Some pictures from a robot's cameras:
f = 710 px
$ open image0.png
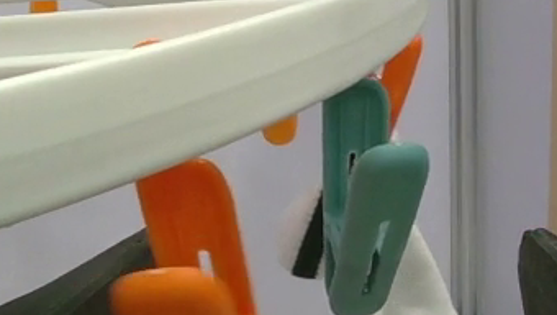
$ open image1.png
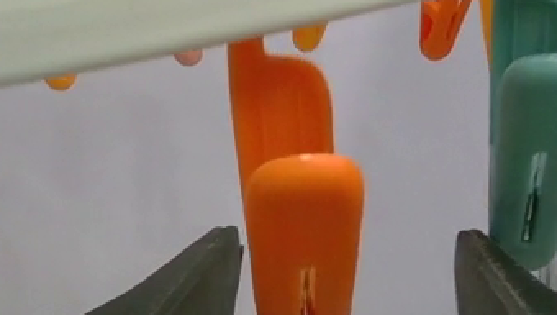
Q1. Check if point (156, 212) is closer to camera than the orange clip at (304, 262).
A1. No

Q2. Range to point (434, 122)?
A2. 780 mm

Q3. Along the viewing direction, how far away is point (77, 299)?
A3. 623 mm

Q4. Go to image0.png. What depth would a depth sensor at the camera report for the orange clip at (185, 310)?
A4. 103 mm

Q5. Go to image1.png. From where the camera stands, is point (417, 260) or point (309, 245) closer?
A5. Point (309, 245)

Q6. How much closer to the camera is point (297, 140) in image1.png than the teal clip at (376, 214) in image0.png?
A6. 23 mm

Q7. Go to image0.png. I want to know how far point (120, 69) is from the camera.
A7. 86 mm

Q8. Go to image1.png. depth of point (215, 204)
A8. 670 mm

